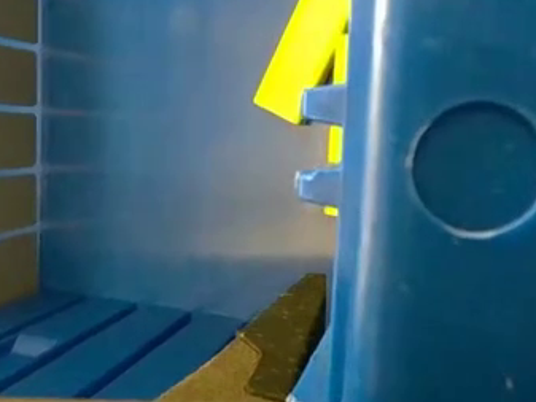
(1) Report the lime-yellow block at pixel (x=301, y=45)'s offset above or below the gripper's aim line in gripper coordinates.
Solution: up 44 mm
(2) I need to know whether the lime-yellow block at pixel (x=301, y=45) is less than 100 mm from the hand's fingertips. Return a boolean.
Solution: false
